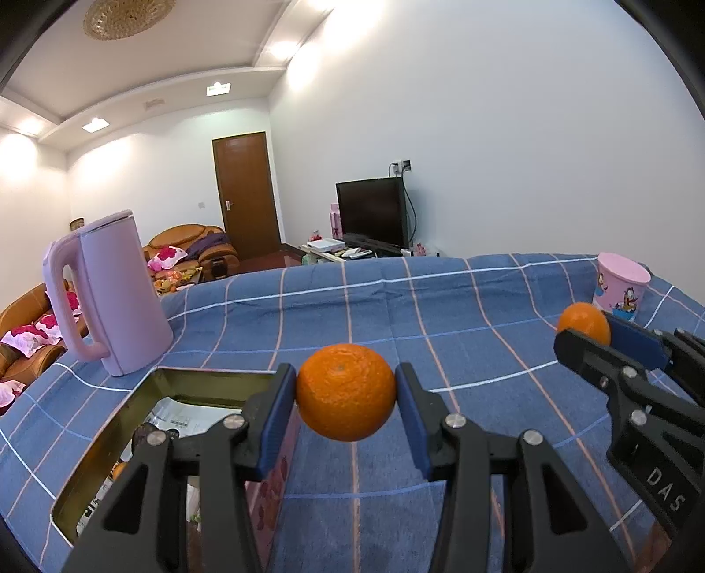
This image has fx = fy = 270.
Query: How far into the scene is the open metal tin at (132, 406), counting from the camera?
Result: 17.3 cm.
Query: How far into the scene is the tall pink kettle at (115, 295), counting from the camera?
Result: 25.6 cm.
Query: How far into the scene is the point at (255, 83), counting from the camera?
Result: 279.4 cm.
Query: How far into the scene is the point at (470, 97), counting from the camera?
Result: 91.8 cm.
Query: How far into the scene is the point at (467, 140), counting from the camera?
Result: 105.8 cm.
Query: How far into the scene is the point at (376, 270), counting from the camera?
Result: 36.6 cm.
